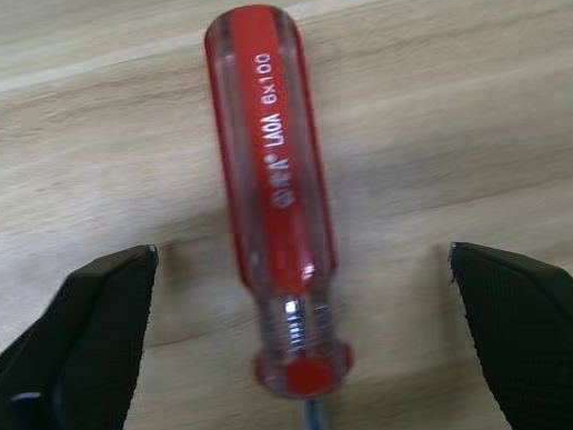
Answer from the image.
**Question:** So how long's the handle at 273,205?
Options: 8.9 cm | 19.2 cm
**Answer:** 8.9 cm

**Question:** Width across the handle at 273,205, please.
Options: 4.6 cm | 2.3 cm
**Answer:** 2.3 cm

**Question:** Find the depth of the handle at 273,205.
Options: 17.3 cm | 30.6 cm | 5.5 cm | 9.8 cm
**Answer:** 9.8 cm

